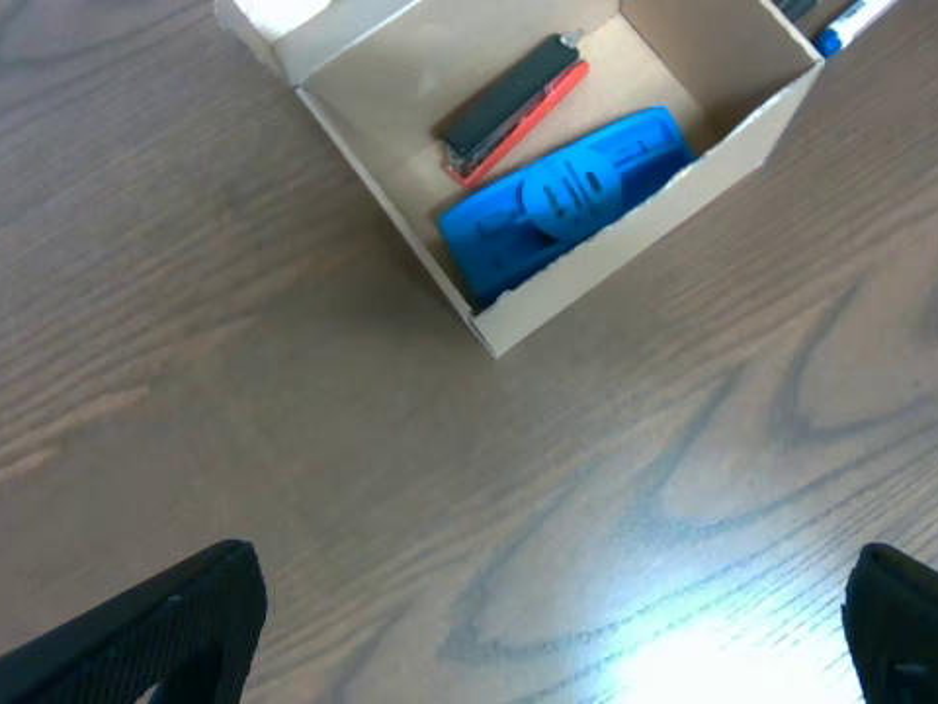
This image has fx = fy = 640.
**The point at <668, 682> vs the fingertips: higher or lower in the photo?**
Lower

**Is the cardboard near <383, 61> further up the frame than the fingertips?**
Yes

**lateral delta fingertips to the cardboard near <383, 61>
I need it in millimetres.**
78mm left

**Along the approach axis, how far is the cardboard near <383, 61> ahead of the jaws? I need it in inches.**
About 10.3in

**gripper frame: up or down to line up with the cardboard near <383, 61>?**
Up

